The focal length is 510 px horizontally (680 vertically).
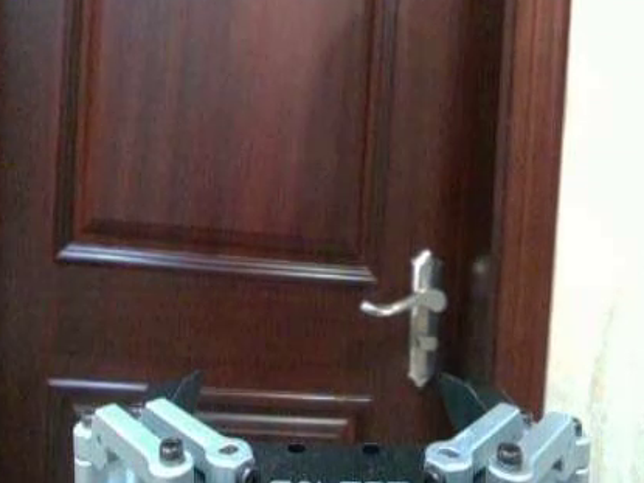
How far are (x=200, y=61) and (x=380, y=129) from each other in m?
0.261

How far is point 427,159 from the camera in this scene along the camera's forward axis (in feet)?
2.407

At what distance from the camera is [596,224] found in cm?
67.5

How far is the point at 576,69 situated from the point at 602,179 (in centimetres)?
11.3

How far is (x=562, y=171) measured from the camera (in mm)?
666

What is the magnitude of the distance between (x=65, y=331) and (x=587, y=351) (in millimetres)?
690

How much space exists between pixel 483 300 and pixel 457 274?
0.204 feet

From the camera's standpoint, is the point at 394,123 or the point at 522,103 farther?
the point at 394,123

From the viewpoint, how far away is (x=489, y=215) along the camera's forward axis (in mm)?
669

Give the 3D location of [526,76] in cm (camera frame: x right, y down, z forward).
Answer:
(25.4, -15.4, 63.5)

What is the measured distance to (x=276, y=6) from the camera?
69.4cm

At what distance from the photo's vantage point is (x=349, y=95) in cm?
71.4

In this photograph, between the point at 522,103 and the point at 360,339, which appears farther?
the point at 360,339

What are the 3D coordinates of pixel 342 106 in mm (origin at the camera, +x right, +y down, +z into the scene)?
(28, -144, 713)

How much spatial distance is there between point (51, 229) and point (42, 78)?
0.493ft

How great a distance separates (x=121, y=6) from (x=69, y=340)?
13.55 inches

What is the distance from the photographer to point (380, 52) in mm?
717

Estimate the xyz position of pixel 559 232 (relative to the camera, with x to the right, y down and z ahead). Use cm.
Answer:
(30.6, -1.0, 66.8)

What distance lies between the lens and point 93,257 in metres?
0.665

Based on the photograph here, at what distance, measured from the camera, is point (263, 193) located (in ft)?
2.300

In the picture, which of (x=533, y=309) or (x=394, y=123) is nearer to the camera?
(x=533, y=309)
